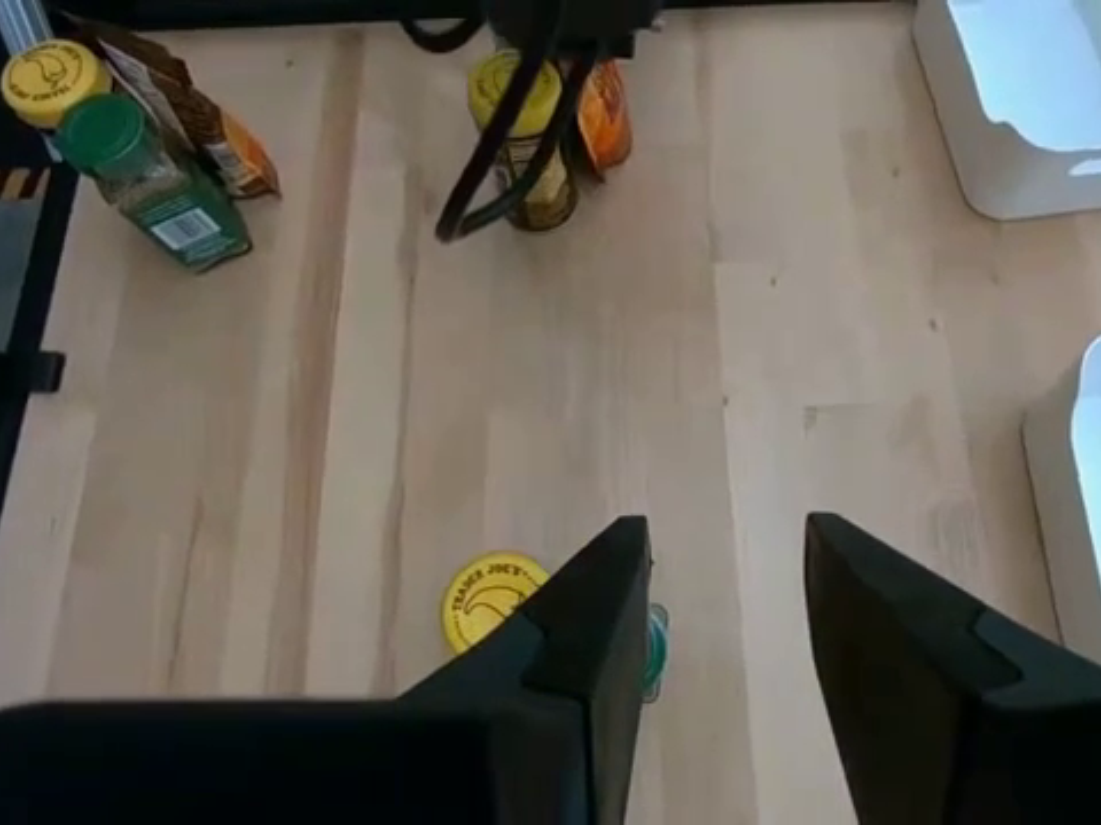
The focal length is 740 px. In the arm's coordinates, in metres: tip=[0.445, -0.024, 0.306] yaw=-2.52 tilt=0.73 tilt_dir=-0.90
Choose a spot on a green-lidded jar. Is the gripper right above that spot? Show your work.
Green-lidded jar: at (154, 184)
Where the gripper would land: (695, 659)
Gap right in the image ≈ -0.289 m
Gap up in the image ≈ 0.235 m
Image right, in the arm's axes = (cos(yaw), sin(yaw)) = (cos(-2.52), sin(-2.52)) = (-0.813, -0.582)
Image up, in the arm's axes = (-sin(yaw), cos(yaw)) = (0.582, -0.813)
Move = gap right × image right + gap up × image up = -0.289 × (-0.813, -0.582) + 0.235 × (0.582, -0.813) = (0.372, -0.023) m
Target = tip + move = (0.445, -0.024) + (0.372, -0.023) = (0.817, -0.047) m
Length of the move = √(0.372² + (-0.023)²) = 0.373 m
Lined up (within 0.02 m)? 0.373 ≥ 0.02, so no
